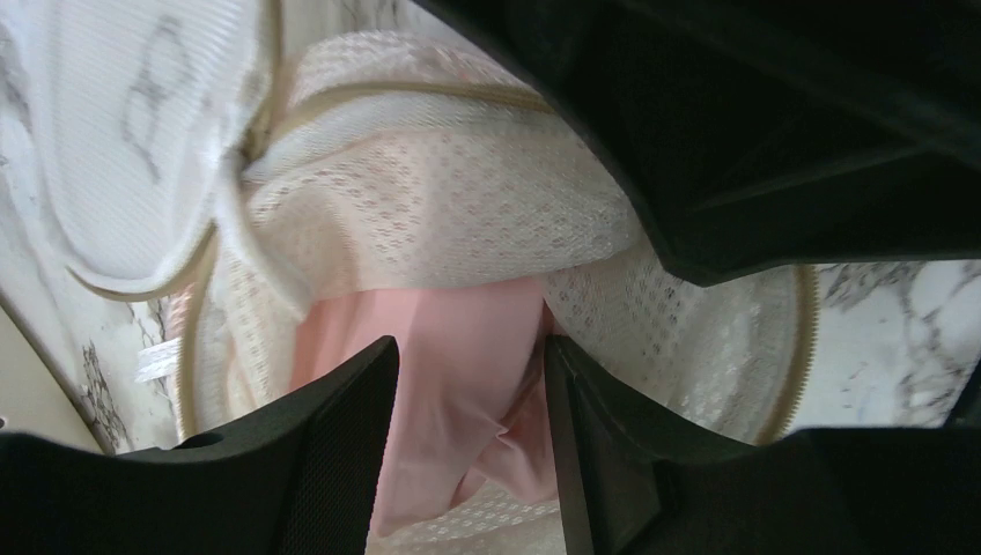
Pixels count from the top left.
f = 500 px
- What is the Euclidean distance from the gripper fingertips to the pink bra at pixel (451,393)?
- Estimated at 1.5 cm.
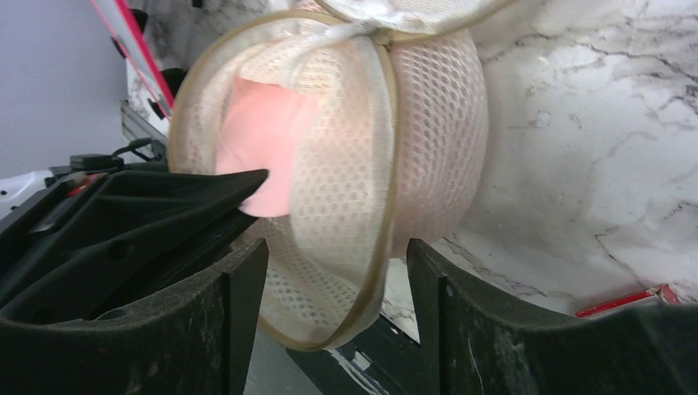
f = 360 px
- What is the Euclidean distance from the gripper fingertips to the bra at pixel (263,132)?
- Estimated at 7.9 cm.
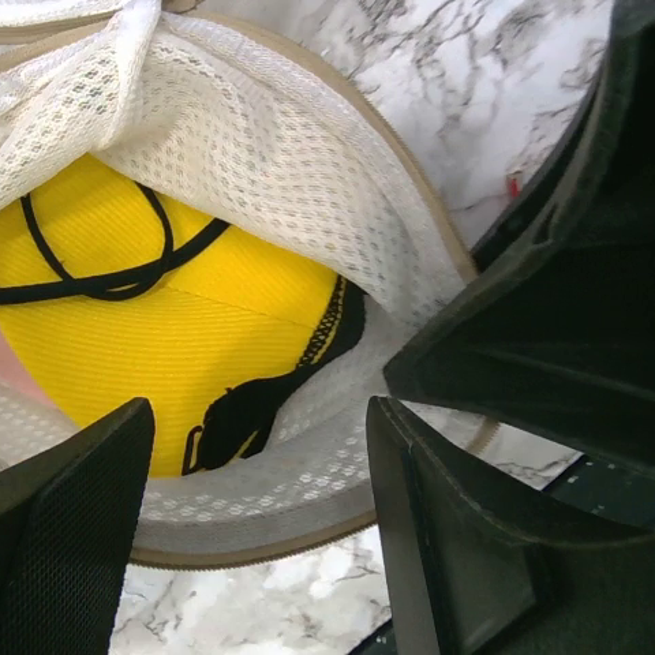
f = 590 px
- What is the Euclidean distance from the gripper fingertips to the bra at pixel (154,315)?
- Estimated at 6.1 cm.
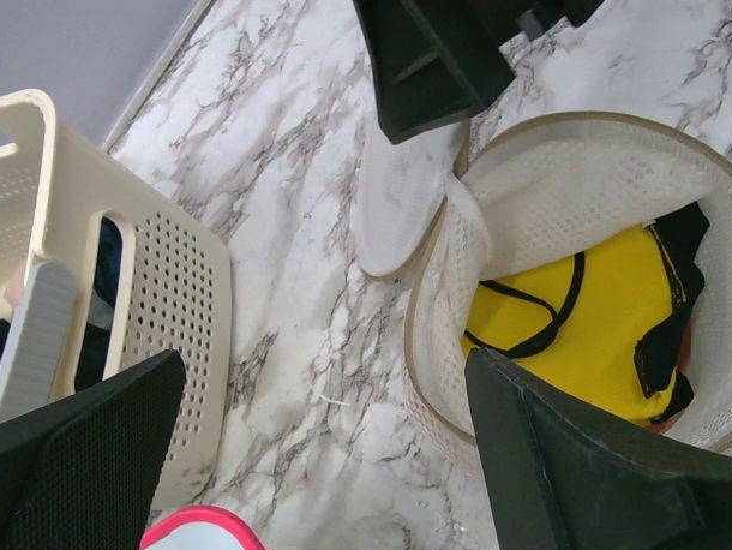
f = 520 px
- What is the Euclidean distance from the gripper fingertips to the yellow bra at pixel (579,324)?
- Estimated at 16.9 cm.
